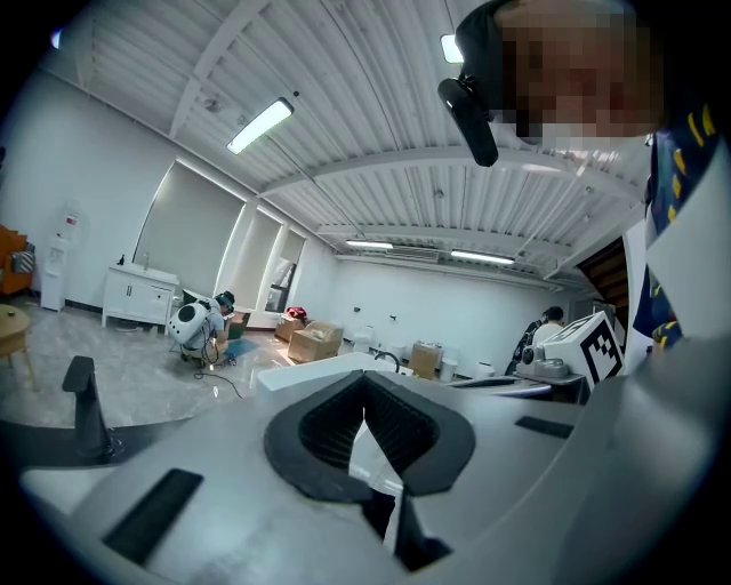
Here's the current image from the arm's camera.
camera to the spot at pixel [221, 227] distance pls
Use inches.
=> 103.1 inches.
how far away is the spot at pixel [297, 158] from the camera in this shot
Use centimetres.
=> 209.5 centimetres.
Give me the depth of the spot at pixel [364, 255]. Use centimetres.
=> 518.5 centimetres.
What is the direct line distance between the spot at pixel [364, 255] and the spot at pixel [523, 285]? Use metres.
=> 4.491 metres.
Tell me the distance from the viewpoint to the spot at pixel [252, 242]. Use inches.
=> 130.1 inches.
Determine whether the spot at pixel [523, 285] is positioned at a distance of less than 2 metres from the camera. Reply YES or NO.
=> NO.
